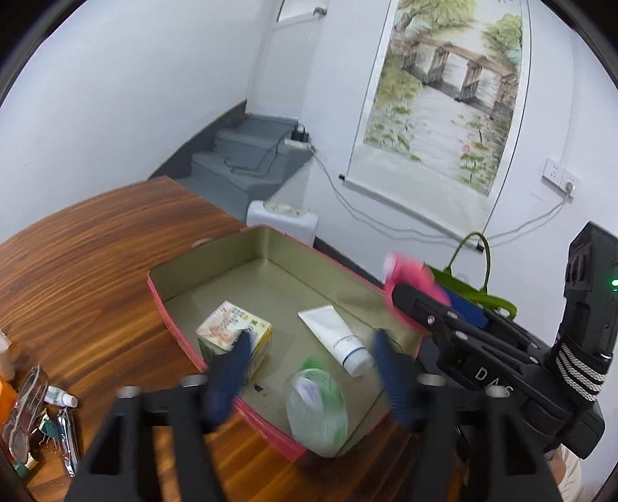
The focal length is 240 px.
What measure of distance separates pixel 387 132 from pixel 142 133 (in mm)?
1603

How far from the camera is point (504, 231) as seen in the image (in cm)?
73.9

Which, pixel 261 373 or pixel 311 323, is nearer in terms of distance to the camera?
pixel 261 373

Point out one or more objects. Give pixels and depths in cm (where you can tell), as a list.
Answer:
- green cap [313, 363]: 21.5 cm
- white tube [339, 336]: 22.8 cm
- small printed box [233, 328]: 18.5 cm
- small white vial [60, 397]
- red container [173, 328]: 16.2 cm
- tabletop [115, 239]: 31.7 cm

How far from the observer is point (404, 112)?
2.730ft

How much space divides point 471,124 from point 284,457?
1134 mm

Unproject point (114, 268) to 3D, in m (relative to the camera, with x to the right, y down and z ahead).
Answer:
(-0.298, -0.005, 0.267)

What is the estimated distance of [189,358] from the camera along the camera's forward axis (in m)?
0.201

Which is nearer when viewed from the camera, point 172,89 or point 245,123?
point 172,89

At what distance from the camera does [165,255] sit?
12.45 inches

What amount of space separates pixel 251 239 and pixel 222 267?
0.054 meters

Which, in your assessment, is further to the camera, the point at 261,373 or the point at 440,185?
the point at 440,185

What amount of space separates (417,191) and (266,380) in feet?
3.323

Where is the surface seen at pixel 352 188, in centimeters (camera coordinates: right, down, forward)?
(20.9, -43.6, 118.5)

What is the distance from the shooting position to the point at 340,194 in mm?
1252

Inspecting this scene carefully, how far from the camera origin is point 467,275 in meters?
0.909

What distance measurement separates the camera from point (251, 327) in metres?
0.191

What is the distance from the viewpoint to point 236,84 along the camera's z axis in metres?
1.415
